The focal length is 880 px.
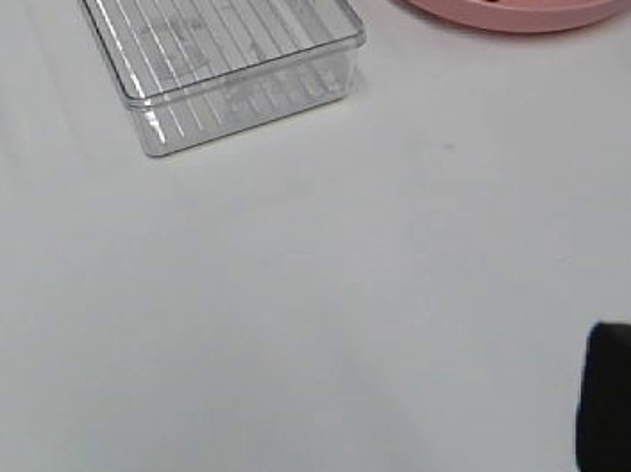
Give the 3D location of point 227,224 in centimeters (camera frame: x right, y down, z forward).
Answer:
(-4.4, -0.6, 44.4)

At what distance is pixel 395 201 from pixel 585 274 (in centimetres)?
9.7

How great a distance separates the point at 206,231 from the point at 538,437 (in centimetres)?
18.0

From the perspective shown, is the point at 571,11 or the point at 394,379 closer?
the point at 394,379

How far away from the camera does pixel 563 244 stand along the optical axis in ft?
1.452

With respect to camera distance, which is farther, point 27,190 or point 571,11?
point 571,11

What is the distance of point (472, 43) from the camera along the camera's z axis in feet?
1.729

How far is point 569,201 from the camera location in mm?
458

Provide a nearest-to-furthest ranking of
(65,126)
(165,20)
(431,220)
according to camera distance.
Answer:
(431,220) < (65,126) < (165,20)

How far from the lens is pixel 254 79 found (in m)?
0.456

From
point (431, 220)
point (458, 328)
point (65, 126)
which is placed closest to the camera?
point (458, 328)

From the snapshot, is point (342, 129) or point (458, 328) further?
point (342, 129)

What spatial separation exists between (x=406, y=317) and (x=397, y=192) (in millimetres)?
74

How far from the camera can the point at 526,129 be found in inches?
19.17

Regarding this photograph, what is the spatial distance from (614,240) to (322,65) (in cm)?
17.3

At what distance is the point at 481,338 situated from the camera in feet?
1.345

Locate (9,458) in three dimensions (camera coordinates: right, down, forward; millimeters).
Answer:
(-126, 91, 372)

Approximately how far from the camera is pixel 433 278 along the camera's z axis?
1.407 ft

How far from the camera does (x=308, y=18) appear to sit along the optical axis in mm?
526

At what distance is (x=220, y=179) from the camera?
18.19 inches

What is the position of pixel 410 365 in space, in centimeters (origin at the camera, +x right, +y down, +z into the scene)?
(4.2, 5.7, 40.1)

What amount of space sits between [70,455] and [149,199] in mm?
136

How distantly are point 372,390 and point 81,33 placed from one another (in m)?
0.286
